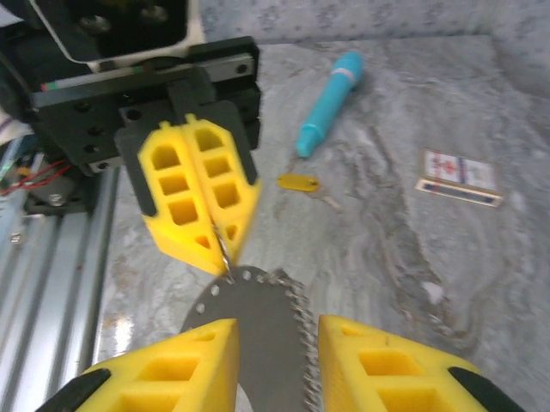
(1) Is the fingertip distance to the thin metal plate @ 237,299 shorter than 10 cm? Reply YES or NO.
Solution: YES.
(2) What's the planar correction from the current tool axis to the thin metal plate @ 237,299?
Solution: Left by 1.7 cm, then down by 2.5 cm.
